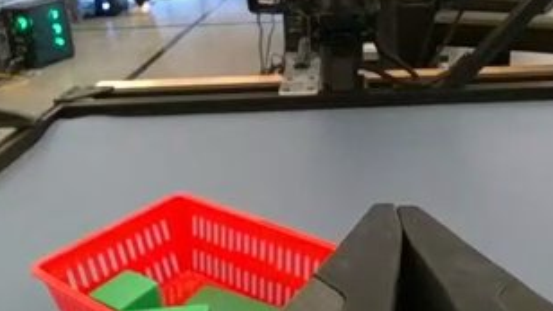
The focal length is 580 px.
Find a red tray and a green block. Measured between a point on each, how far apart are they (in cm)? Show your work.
Red tray: pixel (189, 241), depth ≈ 40.3 cm
Green block: pixel (130, 292), depth ≈ 34.2 cm
Gap across the image ≈ 2.7 cm
Depth gap = 40.3 − 34.2 = 6.1 cm
Total distance = √(gap across the image² + depth gap²) = √(2.7² + 6.1²) = 6.7 cm
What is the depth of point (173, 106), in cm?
74.7
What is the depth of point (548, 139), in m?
0.62
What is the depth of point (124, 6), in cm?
486.3
